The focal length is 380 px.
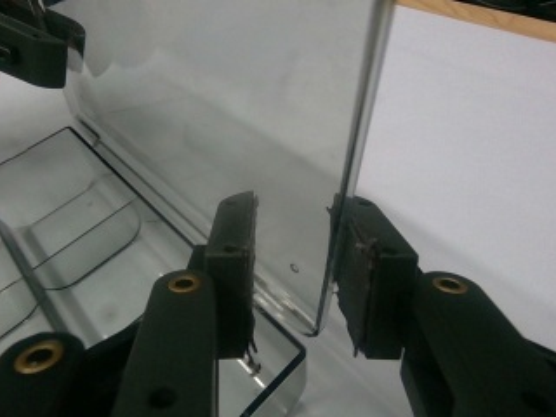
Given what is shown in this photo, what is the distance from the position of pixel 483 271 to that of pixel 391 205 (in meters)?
0.054

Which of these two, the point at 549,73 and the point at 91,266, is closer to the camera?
the point at 91,266

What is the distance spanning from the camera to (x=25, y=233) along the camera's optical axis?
21.4 centimetres

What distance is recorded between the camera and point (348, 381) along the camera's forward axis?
15.2cm

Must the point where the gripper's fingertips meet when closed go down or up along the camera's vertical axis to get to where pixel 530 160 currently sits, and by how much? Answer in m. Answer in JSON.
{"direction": "up", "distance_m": 0.034}

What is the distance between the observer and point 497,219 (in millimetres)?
197

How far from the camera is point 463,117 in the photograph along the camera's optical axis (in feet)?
0.821

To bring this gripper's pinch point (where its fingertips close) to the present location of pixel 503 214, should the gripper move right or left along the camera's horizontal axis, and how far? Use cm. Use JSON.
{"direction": "right", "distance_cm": 11.2}

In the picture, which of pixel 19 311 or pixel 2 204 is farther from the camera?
pixel 2 204

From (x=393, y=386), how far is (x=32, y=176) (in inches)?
8.18

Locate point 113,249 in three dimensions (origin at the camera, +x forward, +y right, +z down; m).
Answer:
(0.197, -0.088, 0.022)

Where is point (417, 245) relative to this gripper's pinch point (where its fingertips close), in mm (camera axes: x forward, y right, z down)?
(78, 66, 12)

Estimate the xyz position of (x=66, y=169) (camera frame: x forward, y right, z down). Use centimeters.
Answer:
(21.4, -12.4, -2.3)

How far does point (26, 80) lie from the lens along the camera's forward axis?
0.543 feet

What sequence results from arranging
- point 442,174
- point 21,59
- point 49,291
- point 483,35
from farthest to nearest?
1. point 483,35
2. point 442,174
3. point 49,291
4. point 21,59

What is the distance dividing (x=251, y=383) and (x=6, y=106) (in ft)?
1.051

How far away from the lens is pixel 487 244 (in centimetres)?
18.8

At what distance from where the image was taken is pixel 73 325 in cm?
17.4

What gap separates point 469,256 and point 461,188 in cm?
4.4

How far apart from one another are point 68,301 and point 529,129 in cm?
27.9

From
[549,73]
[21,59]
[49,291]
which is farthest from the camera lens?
[549,73]

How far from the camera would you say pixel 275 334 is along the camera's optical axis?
0.108m

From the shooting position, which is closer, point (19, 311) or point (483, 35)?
point (19, 311)

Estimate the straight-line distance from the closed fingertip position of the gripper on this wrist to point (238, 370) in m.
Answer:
0.077

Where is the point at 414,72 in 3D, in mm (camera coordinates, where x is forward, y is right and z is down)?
(288, 102, -102)

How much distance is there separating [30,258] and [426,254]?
8.27 inches

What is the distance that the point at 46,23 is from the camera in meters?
0.177
